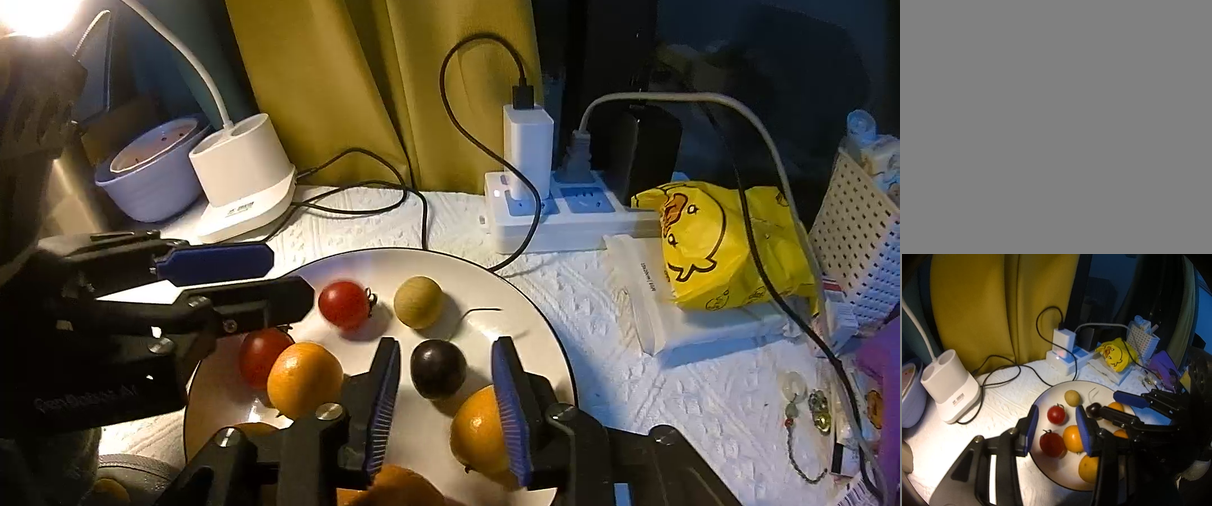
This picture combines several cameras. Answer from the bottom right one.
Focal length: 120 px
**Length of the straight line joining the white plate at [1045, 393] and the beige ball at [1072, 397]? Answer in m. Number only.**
0.042

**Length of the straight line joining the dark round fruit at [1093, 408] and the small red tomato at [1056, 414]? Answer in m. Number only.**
0.056

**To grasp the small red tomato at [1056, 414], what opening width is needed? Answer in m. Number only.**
0.026

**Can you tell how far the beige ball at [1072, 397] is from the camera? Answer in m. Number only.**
0.182

